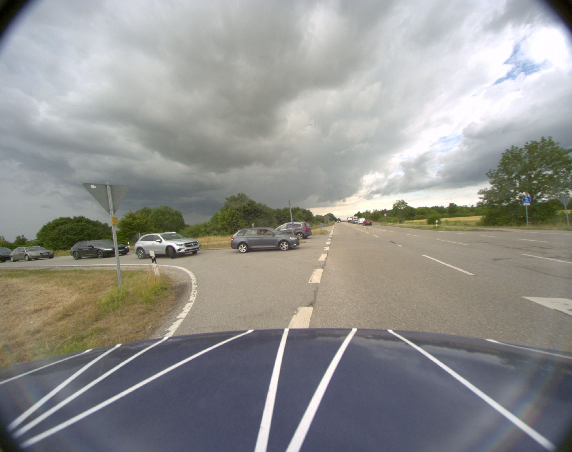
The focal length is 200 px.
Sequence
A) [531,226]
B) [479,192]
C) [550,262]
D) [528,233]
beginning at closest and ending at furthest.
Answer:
1. [550,262]
2. [528,233]
3. [531,226]
4. [479,192]

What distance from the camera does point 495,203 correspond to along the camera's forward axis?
20833mm

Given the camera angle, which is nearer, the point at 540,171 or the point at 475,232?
the point at 475,232

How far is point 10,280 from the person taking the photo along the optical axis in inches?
393

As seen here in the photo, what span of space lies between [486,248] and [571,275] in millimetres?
5036

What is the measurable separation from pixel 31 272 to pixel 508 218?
41.2 meters

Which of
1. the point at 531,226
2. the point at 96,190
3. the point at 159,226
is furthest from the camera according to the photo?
the point at 159,226

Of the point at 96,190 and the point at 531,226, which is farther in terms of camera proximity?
the point at 531,226

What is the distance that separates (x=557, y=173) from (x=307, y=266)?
87.4 ft

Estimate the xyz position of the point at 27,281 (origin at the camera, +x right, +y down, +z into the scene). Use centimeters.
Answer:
(-1202, 247, 931)

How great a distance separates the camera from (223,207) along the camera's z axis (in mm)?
47302

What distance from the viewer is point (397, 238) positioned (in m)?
16.3

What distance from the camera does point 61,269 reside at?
1303cm

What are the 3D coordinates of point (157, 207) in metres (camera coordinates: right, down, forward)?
(-28.07, -4.43, 43.35)

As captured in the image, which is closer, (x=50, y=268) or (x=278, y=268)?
(x=278, y=268)

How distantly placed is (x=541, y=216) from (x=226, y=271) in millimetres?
29702

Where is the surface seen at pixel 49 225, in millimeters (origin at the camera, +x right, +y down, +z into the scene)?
(-54073, -571, 45621)

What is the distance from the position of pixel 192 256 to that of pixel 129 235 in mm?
30415

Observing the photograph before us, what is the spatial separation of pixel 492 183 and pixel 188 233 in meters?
45.8

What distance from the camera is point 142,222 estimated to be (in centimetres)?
3524

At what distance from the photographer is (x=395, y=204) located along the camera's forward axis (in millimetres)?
54981

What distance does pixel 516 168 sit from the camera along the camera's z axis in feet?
65.4

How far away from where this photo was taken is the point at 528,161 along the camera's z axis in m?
19.8
